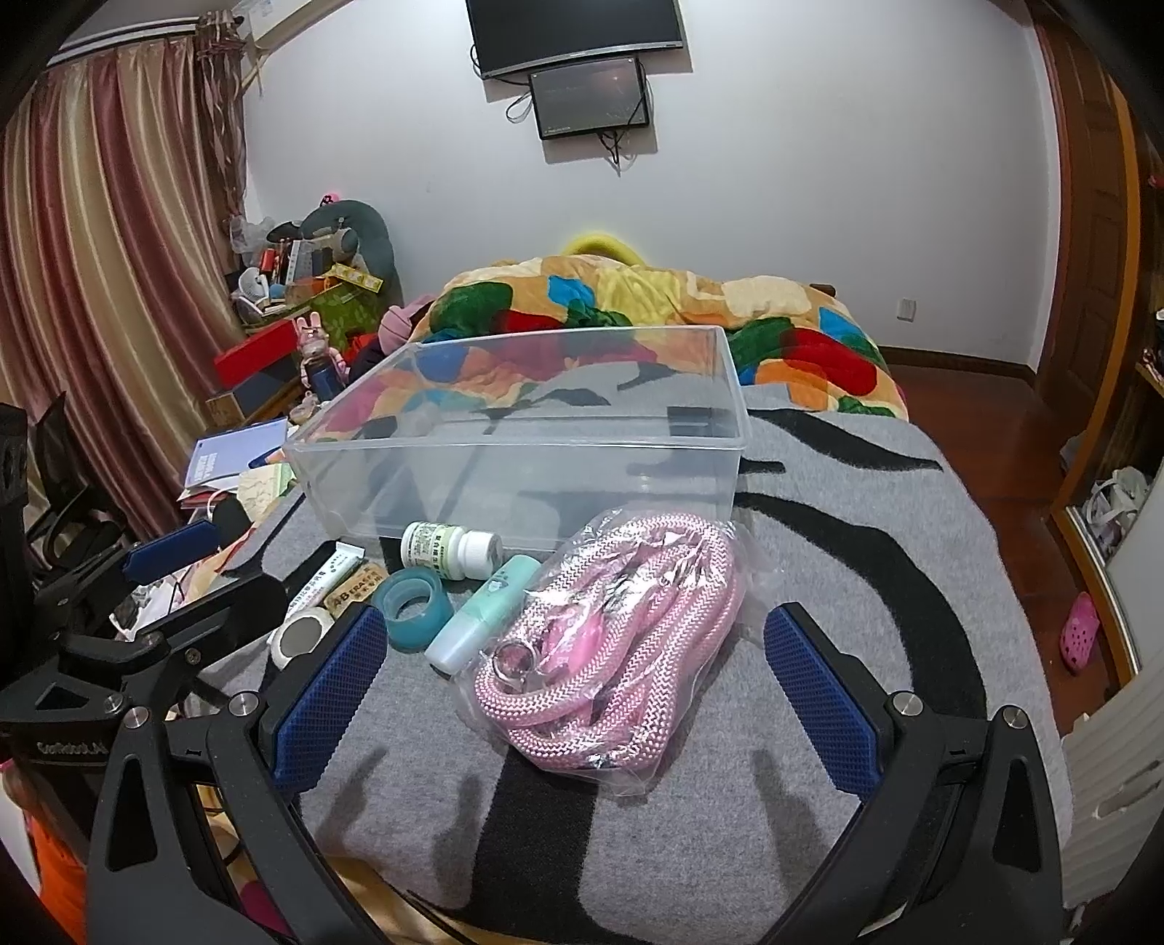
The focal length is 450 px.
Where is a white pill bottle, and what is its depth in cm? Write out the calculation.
Position in the image: (449, 549)
Opposite edges: (446, 578), (456, 526)
Span in the image = sqrt((456 - 446)**2 + (578 - 526)**2) = 53 px
True span ~ 2.7 cm
Depth = focal length * true span / span in the image = 450 * 2.7 / 53 = 22.9 cm
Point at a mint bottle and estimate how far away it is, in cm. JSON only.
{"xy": [484, 611], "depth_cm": 19.4}
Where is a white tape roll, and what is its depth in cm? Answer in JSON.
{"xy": [300, 637], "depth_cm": 18.5}
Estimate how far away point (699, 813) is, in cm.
11.8
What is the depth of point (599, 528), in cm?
20.1
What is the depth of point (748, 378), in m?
0.61
